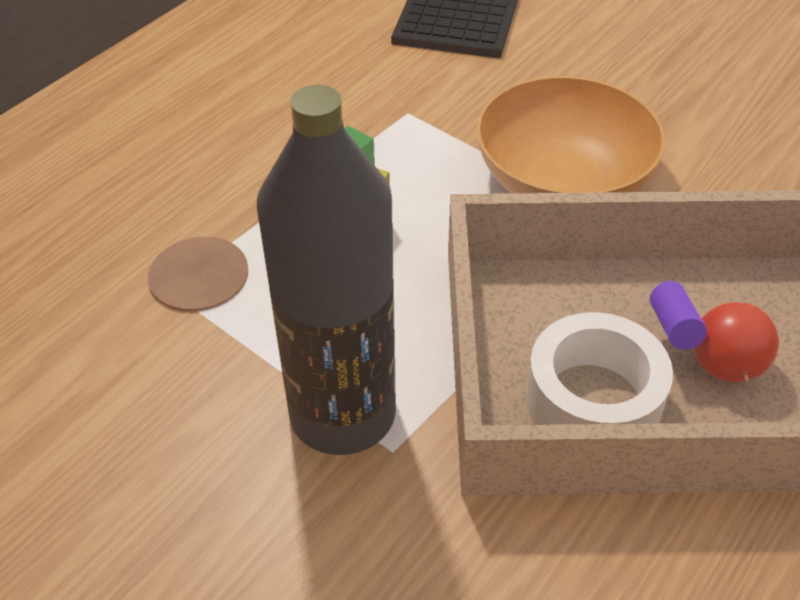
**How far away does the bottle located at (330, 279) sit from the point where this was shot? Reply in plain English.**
63.8 centimetres or so.

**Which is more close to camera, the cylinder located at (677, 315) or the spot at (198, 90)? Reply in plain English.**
The cylinder located at (677, 315), it seems.

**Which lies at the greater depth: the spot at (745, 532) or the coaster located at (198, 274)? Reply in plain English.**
The coaster located at (198, 274) is the more distant one.

